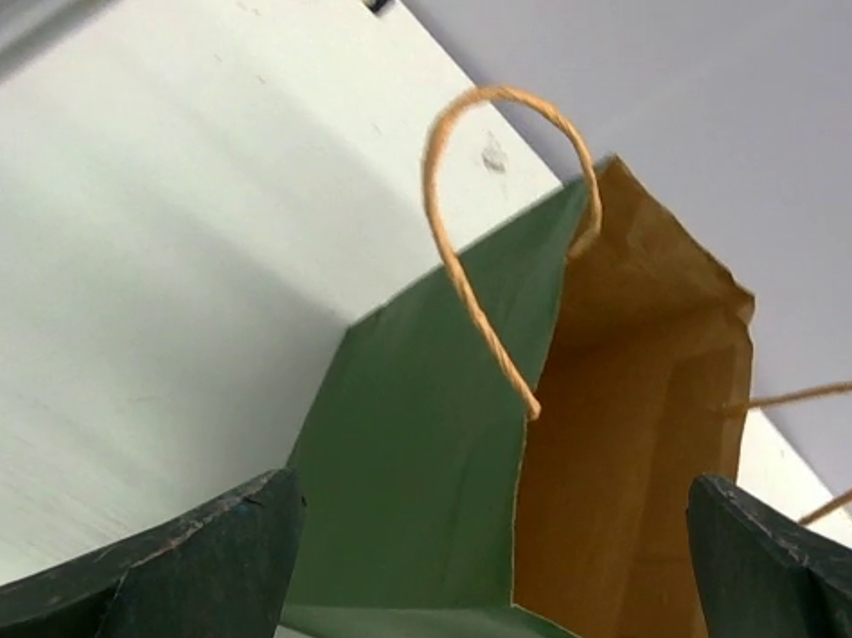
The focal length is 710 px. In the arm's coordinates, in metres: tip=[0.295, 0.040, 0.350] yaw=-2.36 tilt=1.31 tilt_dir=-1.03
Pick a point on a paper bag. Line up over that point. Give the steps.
Paper bag: pixel (484, 541)
Spot straight below the gripper: (102, 586)
Offset right in the picture ~ 0.076 m
Offset up in the picture ~ 0.007 m
Picture right, in the arm's axes = (cos(yaw), sin(yaw)) = (cos(-2.36), sin(-2.36)) = (-0.710, -0.704)
Picture up, in the arm's axes = (-sin(yaw), cos(yaw)) = (0.704, -0.710)
Move = offset right * picture right + offset up * picture up = 0.076 * (-0.710, -0.704) + 0.007 * (0.704, -0.710) = (-0.049, -0.058) m
Target = tip + move = (0.295, 0.040) + (-0.049, -0.058) = (0.246, -0.018) m
Distance to move = sqrt((-0.049)**2 + (-0.058)**2) = 0.076 m
Lined up before moving (within 0.02 m)? 0.076 >= 0.02, so no
